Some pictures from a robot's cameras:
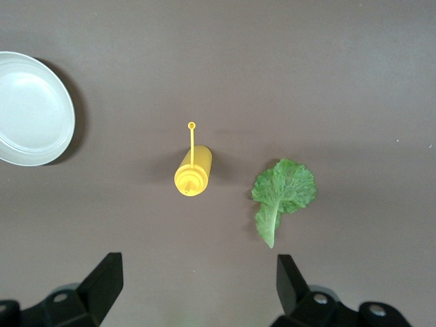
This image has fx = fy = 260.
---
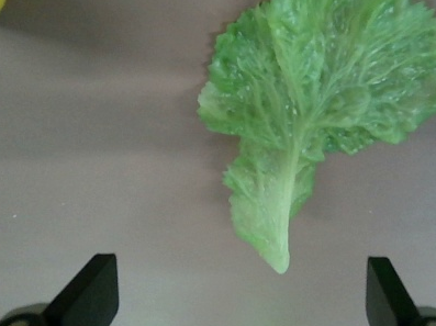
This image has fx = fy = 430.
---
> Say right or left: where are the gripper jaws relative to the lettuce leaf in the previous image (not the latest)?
Left
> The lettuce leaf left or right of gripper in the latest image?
Right
